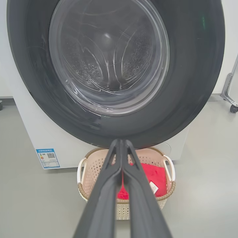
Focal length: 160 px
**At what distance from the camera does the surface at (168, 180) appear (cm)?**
46.0 cm.

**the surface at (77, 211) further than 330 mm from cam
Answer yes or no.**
Yes.

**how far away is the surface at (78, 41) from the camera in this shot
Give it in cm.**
45.9 cm.

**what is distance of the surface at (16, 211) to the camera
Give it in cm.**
48.1 cm.

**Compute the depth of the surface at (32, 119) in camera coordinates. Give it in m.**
0.555 m.

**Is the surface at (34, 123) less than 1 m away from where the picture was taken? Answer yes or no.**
Yes.

